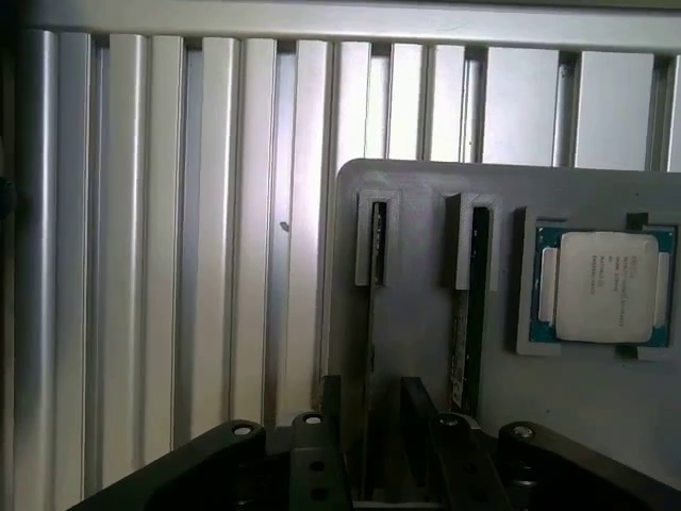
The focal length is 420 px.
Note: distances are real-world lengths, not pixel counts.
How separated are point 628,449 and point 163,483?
0.612 feet

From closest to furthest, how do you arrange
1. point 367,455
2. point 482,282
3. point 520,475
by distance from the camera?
point 520,475 → point 482,282 → point 367,455

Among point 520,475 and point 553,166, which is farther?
point 553,166

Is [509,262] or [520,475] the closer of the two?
[520,475]

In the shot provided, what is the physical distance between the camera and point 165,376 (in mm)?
185

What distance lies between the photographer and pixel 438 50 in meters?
0.177

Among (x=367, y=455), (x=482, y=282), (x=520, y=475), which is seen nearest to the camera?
(x=520, y=475)

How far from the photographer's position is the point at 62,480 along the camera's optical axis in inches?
7.33

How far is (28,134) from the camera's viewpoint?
180 millimetres

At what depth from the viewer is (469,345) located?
6.10 inches

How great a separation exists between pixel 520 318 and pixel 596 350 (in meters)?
0.040

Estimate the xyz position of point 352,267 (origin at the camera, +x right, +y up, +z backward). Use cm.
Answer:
(0.5, -0.3, -17.4)

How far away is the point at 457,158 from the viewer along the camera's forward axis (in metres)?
0.178

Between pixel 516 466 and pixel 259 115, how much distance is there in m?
0.158

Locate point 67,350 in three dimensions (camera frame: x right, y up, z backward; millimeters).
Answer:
(-121, -40, -185)

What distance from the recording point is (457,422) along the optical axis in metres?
0.107

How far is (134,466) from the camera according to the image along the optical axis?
0.607ft

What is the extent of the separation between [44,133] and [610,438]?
0.903 feet

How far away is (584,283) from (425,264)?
0.060m

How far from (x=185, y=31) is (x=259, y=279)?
111 mm

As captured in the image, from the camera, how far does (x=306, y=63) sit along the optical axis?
178 mm

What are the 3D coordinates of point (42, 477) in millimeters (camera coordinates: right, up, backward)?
(-134, -98, -186)
